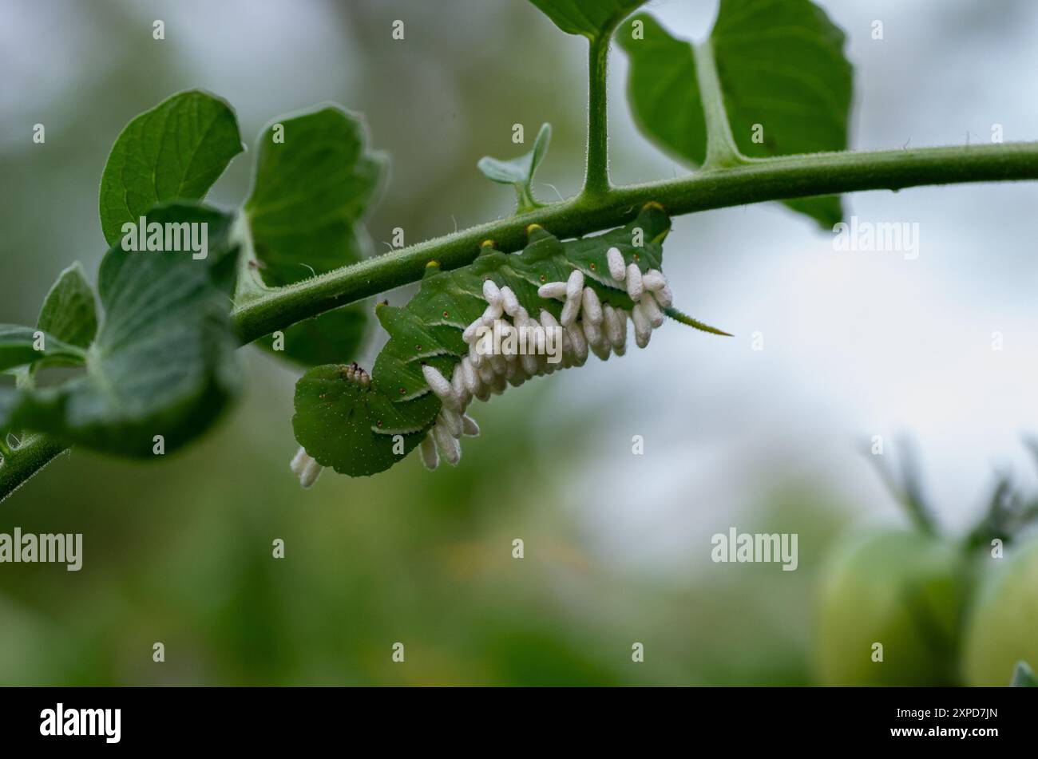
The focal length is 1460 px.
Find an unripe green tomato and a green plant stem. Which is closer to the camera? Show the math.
Unripe green tomato: pixel (892, 610), depth ≈ 33.5 cm
Green plant stem: pixel (598, 118), depth ≈ 21.1 cm
Comparison: 21.1 < 33.5
Answer: green plant stem
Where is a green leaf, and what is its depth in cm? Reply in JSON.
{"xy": [314, 220], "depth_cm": 26.9}
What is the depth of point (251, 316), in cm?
20.3
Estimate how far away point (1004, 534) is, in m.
0.342
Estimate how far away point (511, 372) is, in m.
0.238
